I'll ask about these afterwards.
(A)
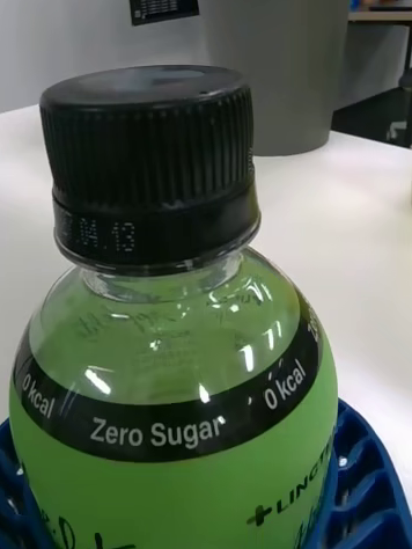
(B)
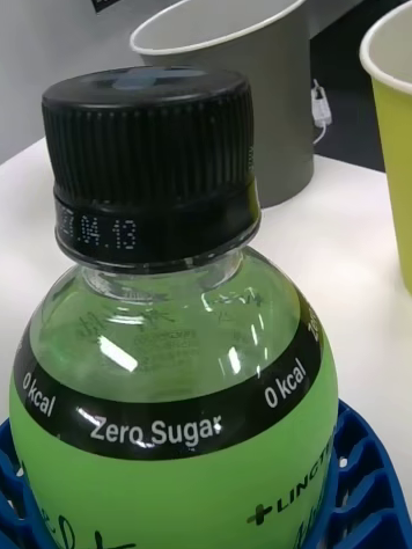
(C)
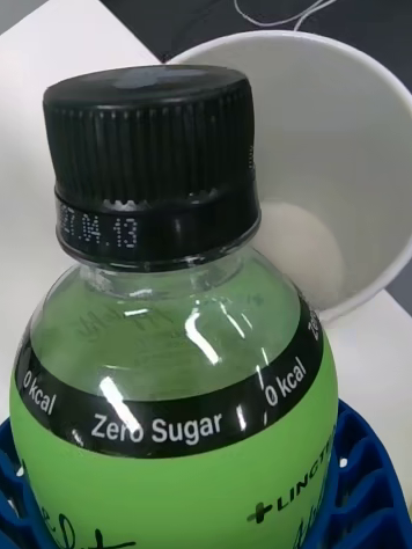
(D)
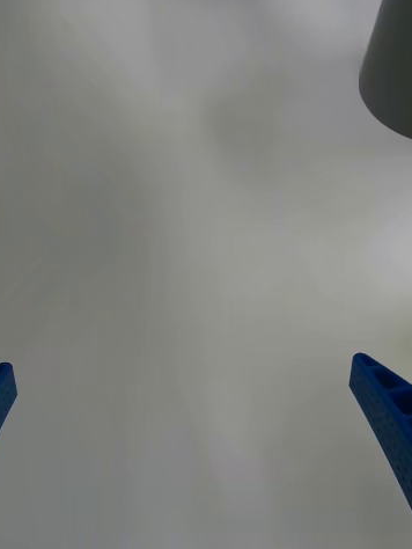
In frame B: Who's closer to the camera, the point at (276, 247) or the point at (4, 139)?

The point at (276, 247).

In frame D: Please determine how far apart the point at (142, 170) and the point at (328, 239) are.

203 mm.

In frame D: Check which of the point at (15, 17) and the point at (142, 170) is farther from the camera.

The point at (15, 17).

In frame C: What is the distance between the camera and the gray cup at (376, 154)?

328 mm.

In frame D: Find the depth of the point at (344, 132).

506 mm.

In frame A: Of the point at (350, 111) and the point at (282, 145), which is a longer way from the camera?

The point at (350, 111).

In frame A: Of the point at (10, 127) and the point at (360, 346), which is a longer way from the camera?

The point at (10, 127).

